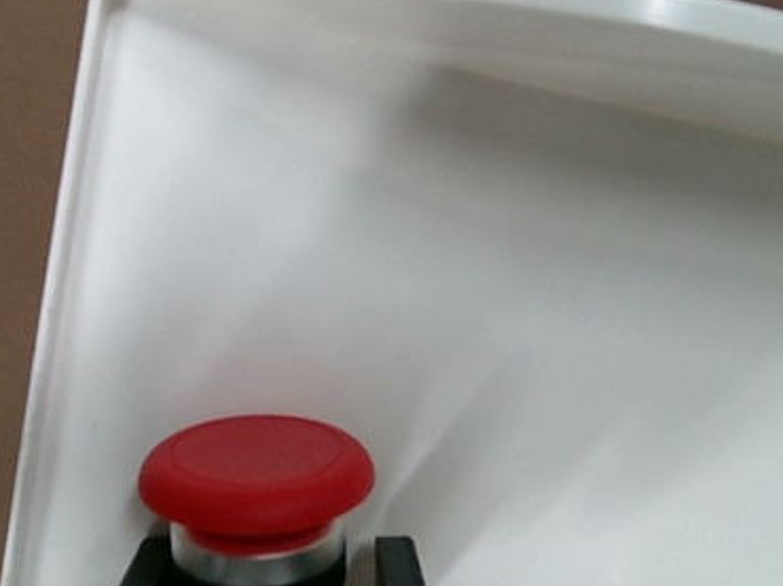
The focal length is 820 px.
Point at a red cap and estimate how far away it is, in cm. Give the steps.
Position in the image: (252, 483)
Opposite edges: (140, 493), (372, 476)
Span in the image = sqrt((372 - 140)^2 + (493 - 476)^2) = 233 px
Physical span ≈ 3.7 cm
Depth = focal length * physical span / span in the image = 820 * 3.7 / 233 = 13.0 cm
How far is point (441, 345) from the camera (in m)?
0.150
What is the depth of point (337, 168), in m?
0.143
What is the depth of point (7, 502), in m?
0.302
